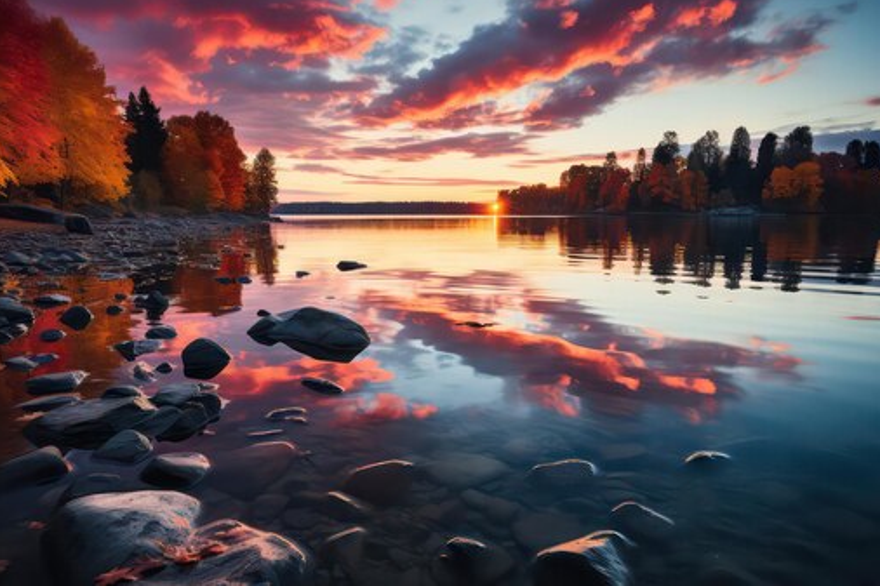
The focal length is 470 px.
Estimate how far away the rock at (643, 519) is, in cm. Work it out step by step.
Edge pixels: (612, 508), (670, 537)
Physical size: about 38.6 cm
Size in pixels = sqrt((670 - 612)^2 + (537 - 508)^2) = 65 px
Distance = focal length * physical size / size in pixels = 470 * 38.6 / 65 = 279.1 cm
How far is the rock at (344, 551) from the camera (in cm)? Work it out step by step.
Edge pixels: (321, 548), (364, 548)
Physical size: about 22.9 cm
Size in pixels = 364 - 321 = 43 px
Distance = focal length * physical size / size in pixels = 470 * 22.9 / 43 = 250.3 cm
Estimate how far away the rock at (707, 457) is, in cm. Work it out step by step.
Edge pixels: (684, 461), (730, 456)
Physical size: about 34.7 cm
Size in pixels = sqrt((730 - 684)^2 + (461 - 456)^2) = 46 px
Distance = focal length * physical size / size in pixels = 470 * 34.7 / 46 = 354.5 cm
